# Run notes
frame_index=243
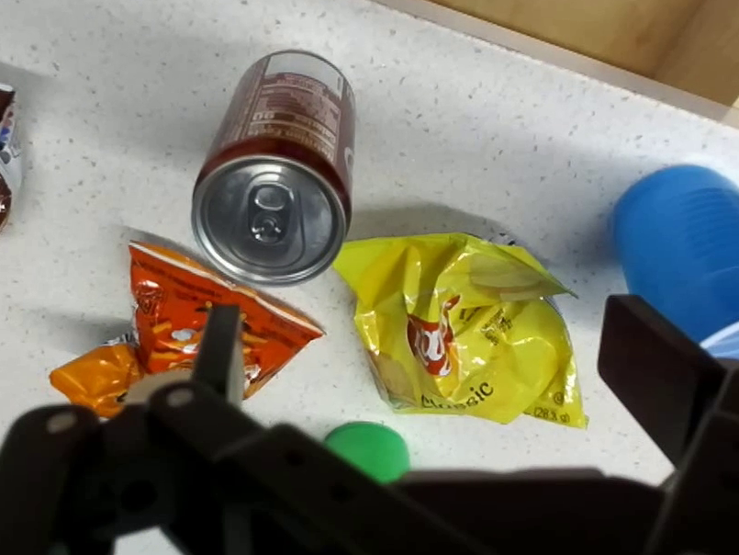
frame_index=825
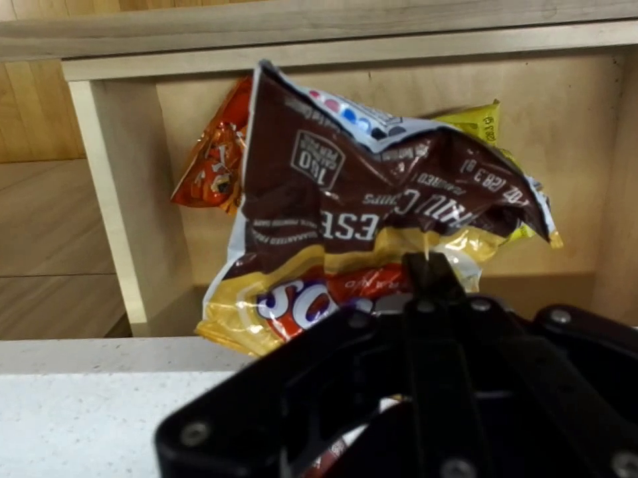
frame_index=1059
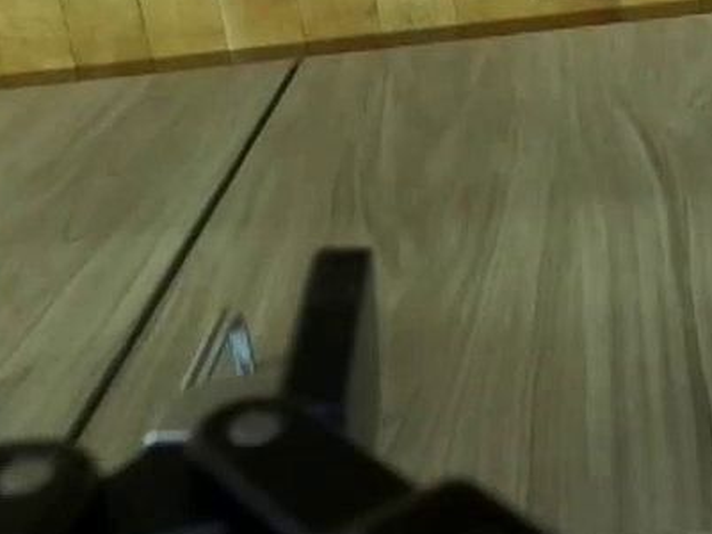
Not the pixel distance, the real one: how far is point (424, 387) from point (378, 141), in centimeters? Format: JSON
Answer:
{"value_cm": 25.4}
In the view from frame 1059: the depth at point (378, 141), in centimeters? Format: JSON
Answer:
{"value_cm": 68.8}
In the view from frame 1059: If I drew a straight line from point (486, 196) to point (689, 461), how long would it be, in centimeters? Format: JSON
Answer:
{"value_cm": 22.7}
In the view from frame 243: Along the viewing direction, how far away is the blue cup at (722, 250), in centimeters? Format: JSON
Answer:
{"value_cm": 27.5}
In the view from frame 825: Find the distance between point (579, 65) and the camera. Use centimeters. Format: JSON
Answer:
{"value_cm": 33.5}
